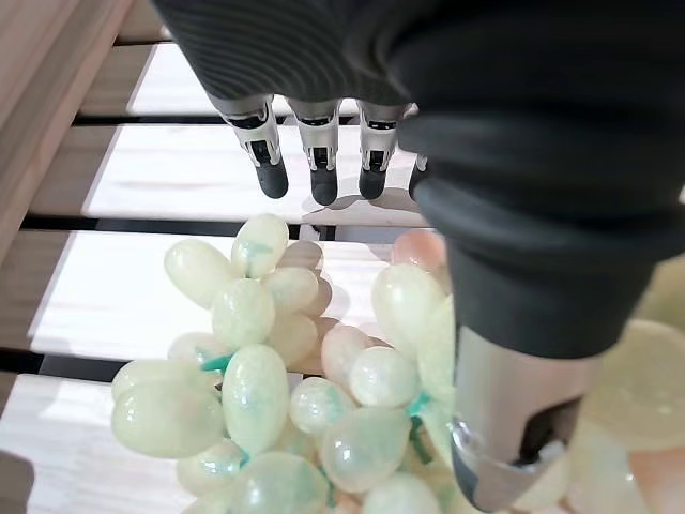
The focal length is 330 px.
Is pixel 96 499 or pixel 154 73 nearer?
pixel 96 499

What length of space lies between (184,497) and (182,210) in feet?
0.433

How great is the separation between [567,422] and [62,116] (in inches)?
11.33

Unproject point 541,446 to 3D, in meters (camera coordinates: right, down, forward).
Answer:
(0.040, 0.035, 0.070)

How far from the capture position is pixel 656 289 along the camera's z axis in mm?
97

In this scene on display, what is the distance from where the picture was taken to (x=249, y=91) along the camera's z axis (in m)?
0.089

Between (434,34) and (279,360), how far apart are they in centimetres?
10.4

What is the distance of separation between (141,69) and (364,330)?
22.3cm

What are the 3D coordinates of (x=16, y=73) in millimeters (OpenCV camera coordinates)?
(-192, -118, 190)

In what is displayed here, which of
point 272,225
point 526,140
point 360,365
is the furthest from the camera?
point 272,225

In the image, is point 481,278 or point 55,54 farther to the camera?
point 55,54

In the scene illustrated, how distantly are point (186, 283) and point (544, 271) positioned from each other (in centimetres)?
13.5

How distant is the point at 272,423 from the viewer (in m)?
0.111

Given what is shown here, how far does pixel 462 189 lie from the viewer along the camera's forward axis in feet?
0.179

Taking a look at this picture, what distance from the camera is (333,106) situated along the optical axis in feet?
0.405

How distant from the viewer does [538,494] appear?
94mm

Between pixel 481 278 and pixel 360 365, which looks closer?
pixel 481 278

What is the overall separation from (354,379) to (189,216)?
0.127 meters

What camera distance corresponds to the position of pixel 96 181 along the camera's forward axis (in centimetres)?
19.0

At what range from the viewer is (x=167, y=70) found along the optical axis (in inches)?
8.45

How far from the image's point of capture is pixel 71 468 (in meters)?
0.136

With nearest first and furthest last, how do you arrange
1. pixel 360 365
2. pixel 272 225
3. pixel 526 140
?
pixel 526 140 < pixel 360 365 < pixel 272 225

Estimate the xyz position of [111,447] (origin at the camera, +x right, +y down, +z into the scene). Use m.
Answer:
(-0.101, 0.072, 0.143)
